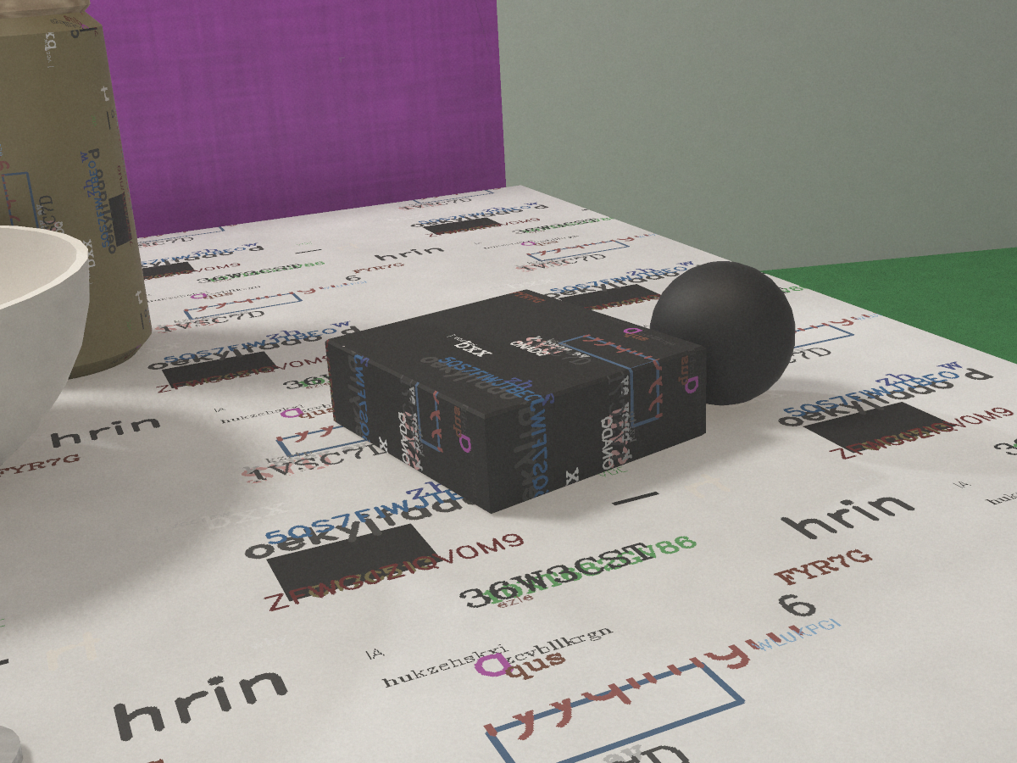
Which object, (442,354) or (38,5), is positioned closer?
(442,354)

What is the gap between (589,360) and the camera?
0.316 meters

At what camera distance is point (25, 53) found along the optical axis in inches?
14.37

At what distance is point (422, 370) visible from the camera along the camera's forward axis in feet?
1.036

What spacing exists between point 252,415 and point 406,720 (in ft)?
0.553

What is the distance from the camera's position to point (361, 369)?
0.331 metres

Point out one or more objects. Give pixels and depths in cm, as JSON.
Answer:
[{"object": "ball", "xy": [730, 327], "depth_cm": 32.7}]

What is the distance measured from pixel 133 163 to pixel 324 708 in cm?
49.4

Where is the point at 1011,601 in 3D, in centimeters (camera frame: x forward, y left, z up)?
(24.3, -10.4, -4.6)

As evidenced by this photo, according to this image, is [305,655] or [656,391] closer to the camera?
[305,655]

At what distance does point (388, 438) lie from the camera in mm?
327

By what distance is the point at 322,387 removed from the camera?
1.263ft

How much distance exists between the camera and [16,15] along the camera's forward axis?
364mm

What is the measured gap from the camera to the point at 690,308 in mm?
332

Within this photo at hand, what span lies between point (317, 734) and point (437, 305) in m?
0.271

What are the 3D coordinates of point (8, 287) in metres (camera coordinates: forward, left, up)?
(0.365, 0.156, 0.029)

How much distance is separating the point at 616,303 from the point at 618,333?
0.122 meters

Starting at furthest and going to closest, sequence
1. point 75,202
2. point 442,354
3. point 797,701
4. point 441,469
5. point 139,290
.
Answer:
1. point 139,290
2. point 75,202
3. point 442,354
4. point 441,469
5. point 797,701
